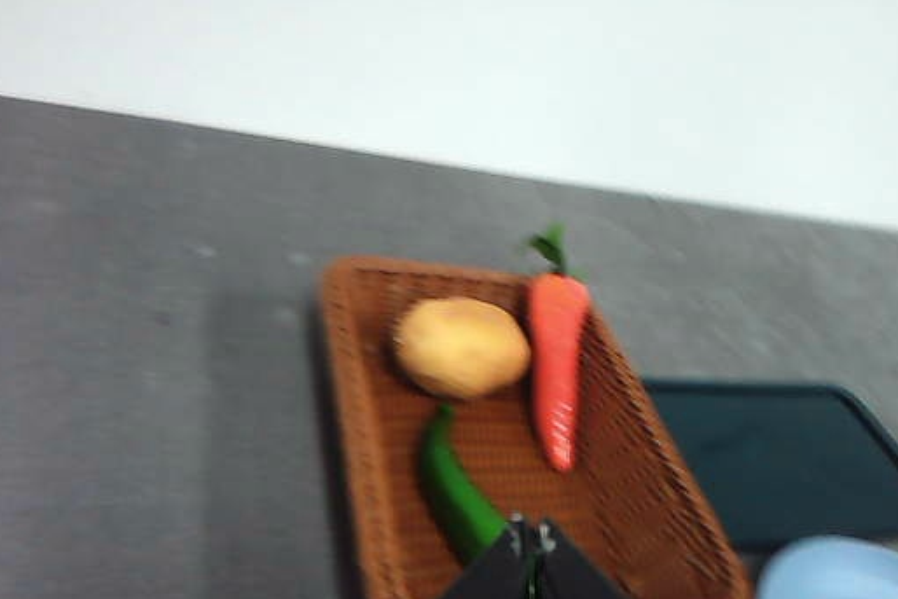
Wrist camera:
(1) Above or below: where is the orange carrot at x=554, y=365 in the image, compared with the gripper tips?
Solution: In the image, the orange carrot at x=554, y=365 is above the gripper tips.
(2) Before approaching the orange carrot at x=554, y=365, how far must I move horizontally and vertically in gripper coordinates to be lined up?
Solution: To line the gripper up with the orange carrot at x=554, y=365 in its own frame, it should move 1.5 cm right and 9.5 cm down.
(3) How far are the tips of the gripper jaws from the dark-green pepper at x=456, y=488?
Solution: Looks like 29.4 cm.
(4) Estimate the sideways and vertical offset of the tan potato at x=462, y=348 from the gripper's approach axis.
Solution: The sideways and vertical offset from the gripper's axis to the tan potato at x=462, y=348 is 4.2 cm left and 7.3 cm down.
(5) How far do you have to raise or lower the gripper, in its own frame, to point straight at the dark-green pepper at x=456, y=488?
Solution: The gripper's vertical error to the dark-green pepper at x=456, y=488, expressed in its own frame, is 12.8 cm down.
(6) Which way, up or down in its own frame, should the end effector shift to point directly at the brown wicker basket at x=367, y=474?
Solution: For pointing at the brown wicker basket at x=367, y=474, the required vertical shift in gripper coordinates is down.
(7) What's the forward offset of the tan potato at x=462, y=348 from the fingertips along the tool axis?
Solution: Roughly 33.6 cm.
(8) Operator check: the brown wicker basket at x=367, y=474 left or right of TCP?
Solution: Left, no doubt.
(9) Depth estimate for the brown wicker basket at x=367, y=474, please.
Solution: It's roughly 38.0 cm from the lens.
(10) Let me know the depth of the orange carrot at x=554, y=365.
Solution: About 51.1 cm.
